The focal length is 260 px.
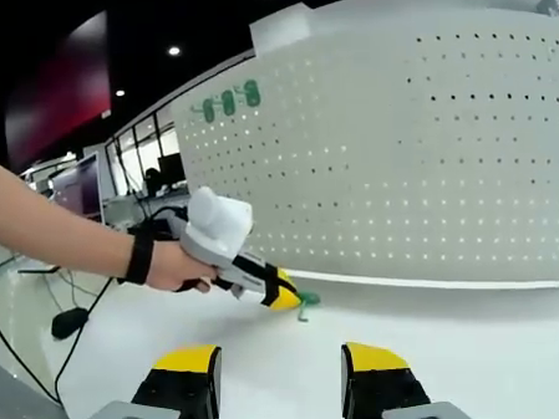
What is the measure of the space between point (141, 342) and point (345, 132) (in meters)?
0.42

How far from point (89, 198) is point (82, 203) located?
1.78 inches

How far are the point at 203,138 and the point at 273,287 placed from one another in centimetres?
30.8

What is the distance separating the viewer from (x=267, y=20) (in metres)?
2.46

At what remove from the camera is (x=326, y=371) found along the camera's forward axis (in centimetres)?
23.2

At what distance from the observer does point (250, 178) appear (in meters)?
0.44

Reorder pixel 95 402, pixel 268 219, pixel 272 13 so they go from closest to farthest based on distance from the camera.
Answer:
pixel 95 402 < pixel 268 219 < pixel 272 13

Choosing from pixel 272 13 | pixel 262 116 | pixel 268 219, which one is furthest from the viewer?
pixel 272 13

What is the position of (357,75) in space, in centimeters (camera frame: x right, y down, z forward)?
(10.0, -17.4, 29.6)

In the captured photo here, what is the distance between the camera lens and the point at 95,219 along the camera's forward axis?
2.206 feet

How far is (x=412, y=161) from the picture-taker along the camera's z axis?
295 mm

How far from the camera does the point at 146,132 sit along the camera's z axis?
15.881 feet

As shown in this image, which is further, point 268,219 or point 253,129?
point 268,219

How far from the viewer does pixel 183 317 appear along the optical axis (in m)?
0.38

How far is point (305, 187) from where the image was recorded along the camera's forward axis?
1.281 ft

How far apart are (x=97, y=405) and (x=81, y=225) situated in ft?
0.73

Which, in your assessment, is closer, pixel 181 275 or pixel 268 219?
pixel 181 275

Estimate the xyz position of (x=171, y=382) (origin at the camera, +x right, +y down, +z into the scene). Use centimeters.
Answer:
(-3.6, 5.7, 6.8)

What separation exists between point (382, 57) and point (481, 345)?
35.4cm

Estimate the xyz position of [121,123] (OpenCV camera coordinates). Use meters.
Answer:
(-3.616, -2.024, 5.035)

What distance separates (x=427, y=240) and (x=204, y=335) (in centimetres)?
33.3

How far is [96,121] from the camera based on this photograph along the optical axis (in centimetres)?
55.4

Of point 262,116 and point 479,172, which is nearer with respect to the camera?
point 479,172
